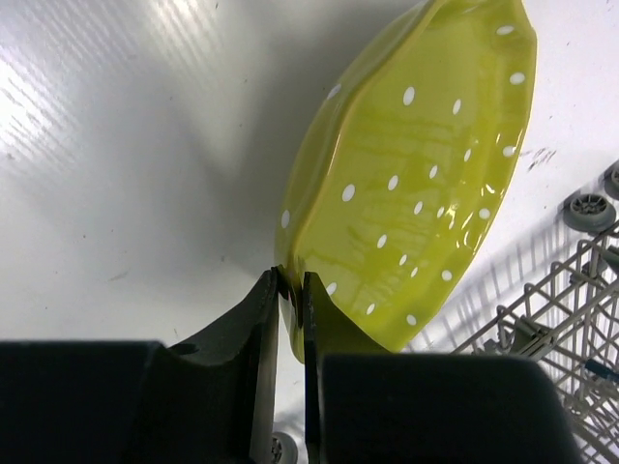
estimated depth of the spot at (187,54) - 0.16 m
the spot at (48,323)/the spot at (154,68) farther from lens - The spot at (48,323)
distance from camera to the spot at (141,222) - 0.18 m
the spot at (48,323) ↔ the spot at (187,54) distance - 0.15 m
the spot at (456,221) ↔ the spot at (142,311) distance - 0.20 m
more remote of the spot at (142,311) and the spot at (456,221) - The spot at (456,221)
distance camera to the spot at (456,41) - 0.17 m
